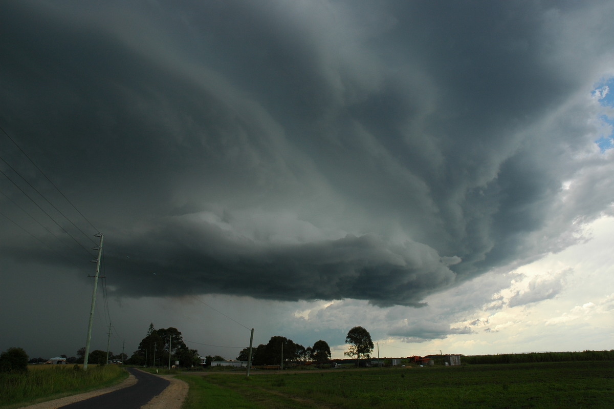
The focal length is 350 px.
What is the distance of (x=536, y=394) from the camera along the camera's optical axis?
93.5 feet

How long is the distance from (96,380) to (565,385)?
50960mm

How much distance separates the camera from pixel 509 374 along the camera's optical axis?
55625 mm

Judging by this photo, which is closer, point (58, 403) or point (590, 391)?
point (58, 403)

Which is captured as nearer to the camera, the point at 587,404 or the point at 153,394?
the point at 587,404

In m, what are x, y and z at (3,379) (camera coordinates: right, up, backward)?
(-24.99, -14.36, -28.95)

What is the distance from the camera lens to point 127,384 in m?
45.1

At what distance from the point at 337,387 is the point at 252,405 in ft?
61.3

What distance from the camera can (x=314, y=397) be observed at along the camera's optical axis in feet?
102

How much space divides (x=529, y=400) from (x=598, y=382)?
15158 millimetres

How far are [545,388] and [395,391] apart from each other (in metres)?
13.3

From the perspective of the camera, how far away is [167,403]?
2355 centimetres

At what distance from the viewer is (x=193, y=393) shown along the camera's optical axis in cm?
3241

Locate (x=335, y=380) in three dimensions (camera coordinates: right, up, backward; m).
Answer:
(4.72, -28.59, -57.31)

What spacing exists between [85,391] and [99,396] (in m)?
7.55

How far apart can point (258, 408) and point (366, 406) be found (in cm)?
766

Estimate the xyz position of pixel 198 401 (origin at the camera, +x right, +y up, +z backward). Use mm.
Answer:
(-7836, -14178, -25312)

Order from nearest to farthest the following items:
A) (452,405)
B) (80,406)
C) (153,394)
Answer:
(80,406) < (452,405) < (153,394)

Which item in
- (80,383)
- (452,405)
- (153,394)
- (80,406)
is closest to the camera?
(80,406)

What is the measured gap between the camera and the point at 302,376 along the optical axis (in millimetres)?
70312

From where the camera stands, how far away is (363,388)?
4028cm

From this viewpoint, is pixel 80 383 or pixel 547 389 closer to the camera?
pixel 547 389

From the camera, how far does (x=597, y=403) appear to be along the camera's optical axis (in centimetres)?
2252
